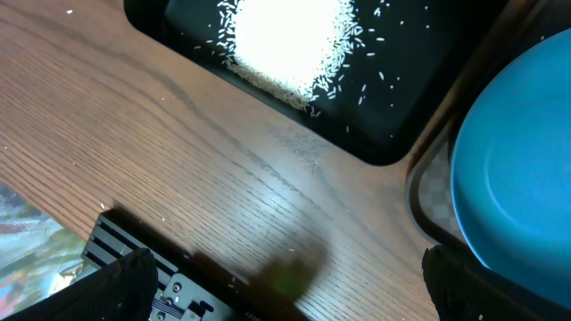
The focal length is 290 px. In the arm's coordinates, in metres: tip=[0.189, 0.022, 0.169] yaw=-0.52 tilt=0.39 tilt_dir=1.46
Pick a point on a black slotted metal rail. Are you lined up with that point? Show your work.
Black slotted metal rail: pixel (125, 245)
Spot straight below the gripper: (318, 178)
Offset right in the image ≈ -0.201 m
Offset up in the image ≈ -0.077 m
Image right, in the arm's axes = (cos(yaw), sin(yaw)) = (cos(-0.52), sin(-0.52)) = (0.868, -0.497)
Image up, in the arm's axes = (-sin(yaw), cos(yaw)) = (0.497, 0.868)
Move = offset right * image right + offset up * image up = -0.201 * (0.868, -0.497) + (-0.077) * (0.497, 0.868) = (-0.213, 0.033) m
New position = tip + move = (0.189, 0.022) + (-0.213, 0.033) = (-0.024, 0.055) m
Length of the move = sqrt((-0.213)^2 + 0.033^2) = 0.216 m
Lined up (within 0.02 m)? 0.216 >= 0.02, so no
